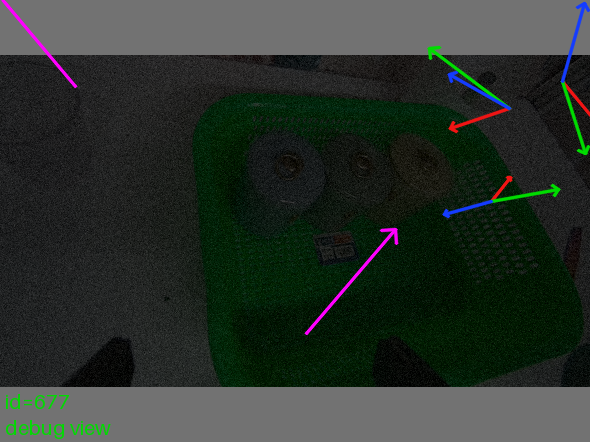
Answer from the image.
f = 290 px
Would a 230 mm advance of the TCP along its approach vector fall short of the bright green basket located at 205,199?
No

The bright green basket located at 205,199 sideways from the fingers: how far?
40 mm left

